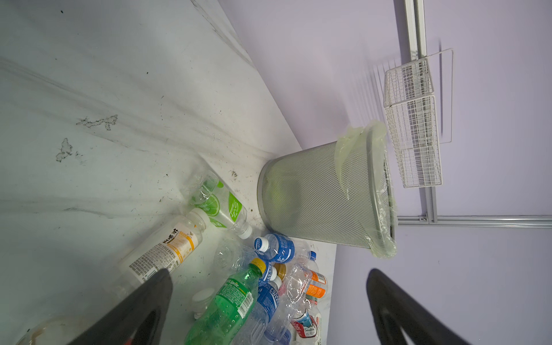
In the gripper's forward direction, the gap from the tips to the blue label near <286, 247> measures 0.290m.
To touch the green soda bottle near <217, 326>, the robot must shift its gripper 0.076m to the left, 0.229m down and 0.096m forward.
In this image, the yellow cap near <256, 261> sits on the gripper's left.
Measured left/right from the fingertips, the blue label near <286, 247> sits 0.043m to the right.
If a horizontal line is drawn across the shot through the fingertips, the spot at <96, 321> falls below it.
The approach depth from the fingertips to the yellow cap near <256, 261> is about 0.194m.
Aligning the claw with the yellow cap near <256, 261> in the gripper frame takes 0.025m to the left and 0.223m down.
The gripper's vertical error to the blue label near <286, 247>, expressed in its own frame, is 0.292m down.
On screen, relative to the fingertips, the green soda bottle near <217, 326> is lower.
